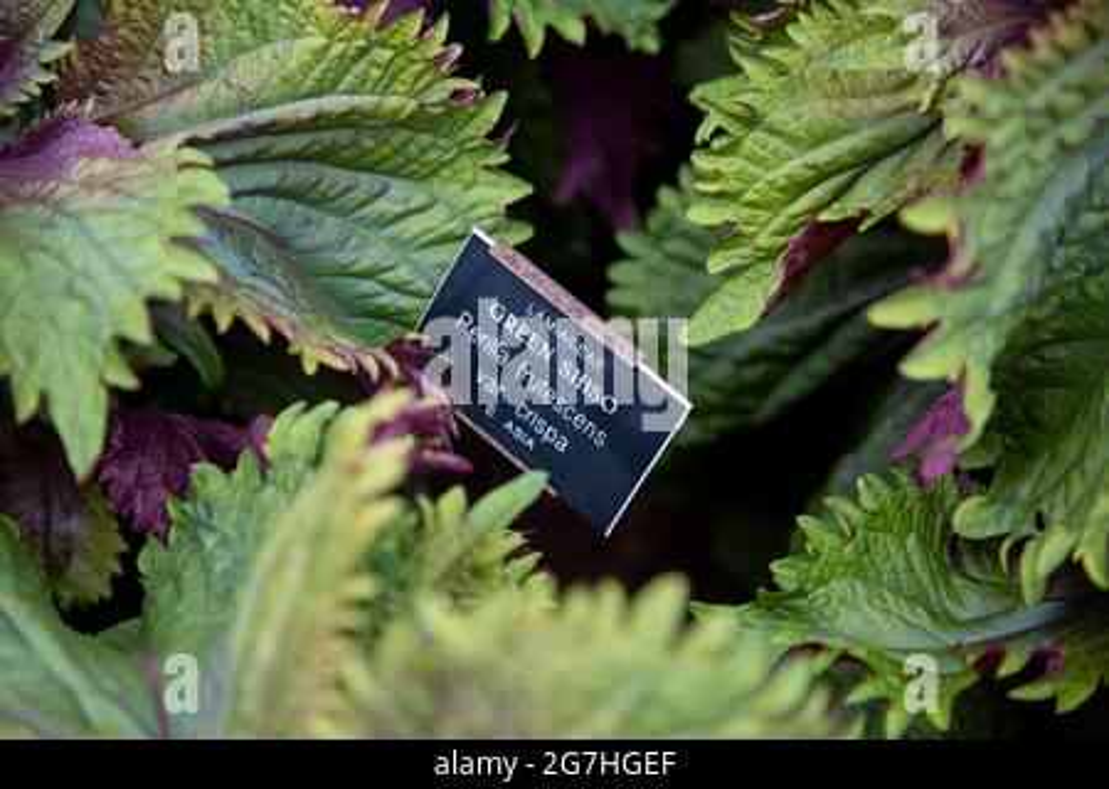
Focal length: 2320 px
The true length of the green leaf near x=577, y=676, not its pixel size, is 11.2 centimetres.
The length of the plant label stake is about 8.9 centimetres.
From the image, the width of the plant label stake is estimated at 5.1 centimetres.
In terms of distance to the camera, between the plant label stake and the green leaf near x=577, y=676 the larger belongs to the plant label stake.
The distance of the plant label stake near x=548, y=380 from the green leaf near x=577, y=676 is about 20.2 centimetres.
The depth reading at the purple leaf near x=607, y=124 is 96.7 centimetres.
